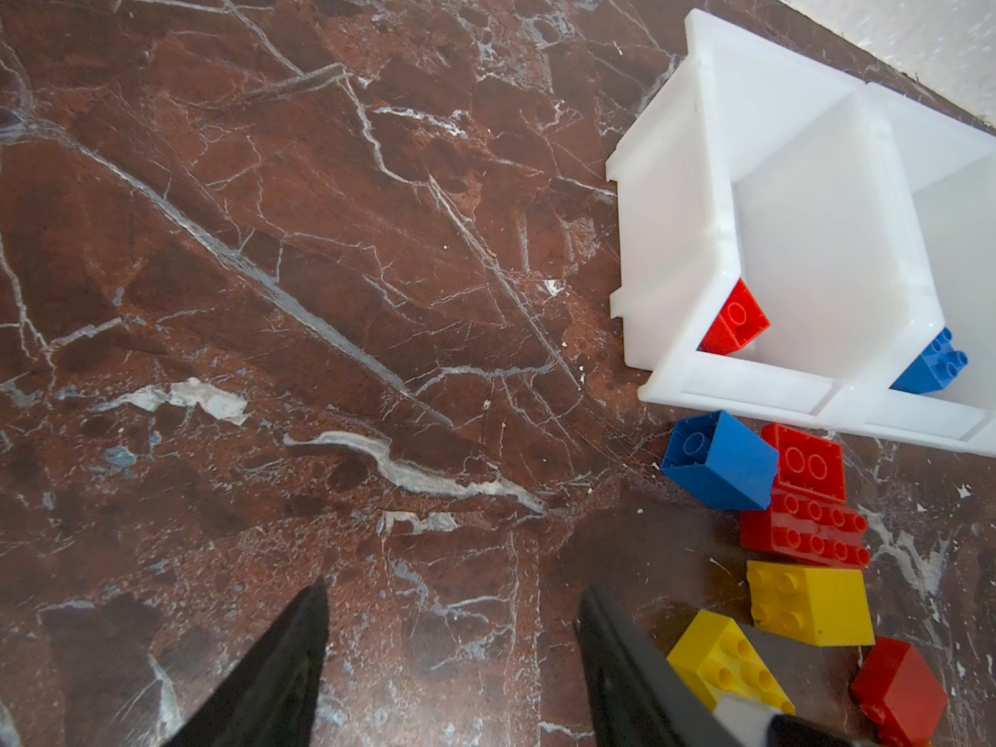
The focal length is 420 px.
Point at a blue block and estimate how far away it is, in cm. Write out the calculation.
Location: (722, 462)
Opposite edges: (698, 498), (748, 428)
Apparent span = sqrt((748 - 698)^2 + (498 - 428)^2) = 86 px
Actual span ≈ 4.3 cm
Depth = focal length * actual span / apparent span = 420 * 4.3 / 86 = 21.0 cm
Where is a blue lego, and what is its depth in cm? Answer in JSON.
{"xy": [929, 375], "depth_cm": 25.4}
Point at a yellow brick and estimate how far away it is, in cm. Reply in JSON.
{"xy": [809, 602], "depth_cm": 20.1}
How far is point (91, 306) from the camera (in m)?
0.18
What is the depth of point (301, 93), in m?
0.23
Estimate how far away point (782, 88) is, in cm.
23.9
